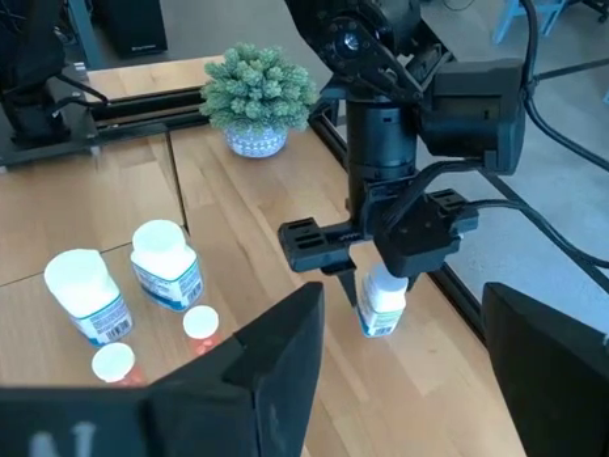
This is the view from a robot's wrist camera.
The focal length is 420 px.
With the wrist camera held in place, toward which side should the bottle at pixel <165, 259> be moved to centre it horizontally in the image?

right

how far and which way, in camera directions (left/right, up/down, forward/back), is the bottle at pixel <165, 259> from the white cap at pixel <202, 316>? Measure in inches. Count right and down and forward as positive.

(-1.4, -1.8, 0.5)

Would a 0.45 in gap between the fingers be too small for the white cap at pixel <202, 316>?

Yes

